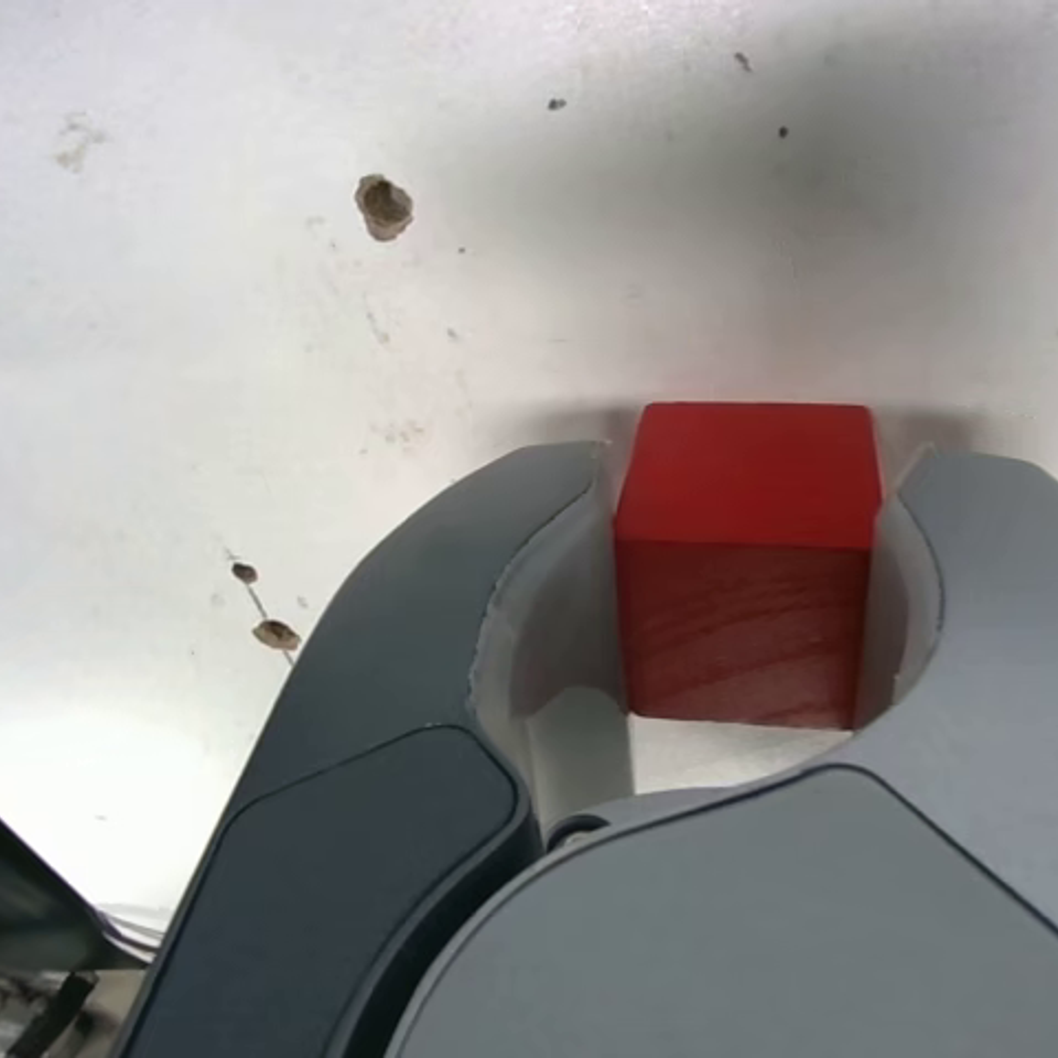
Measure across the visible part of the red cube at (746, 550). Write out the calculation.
Real size ≈ 5.4 cm
Edges: (742, 722), (751, 405)
Size in the image = √((751 - 742)² + (722 - 405)²) = 317 px
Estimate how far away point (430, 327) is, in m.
0.15
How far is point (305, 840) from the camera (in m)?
0.07
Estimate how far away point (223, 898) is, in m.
0.07
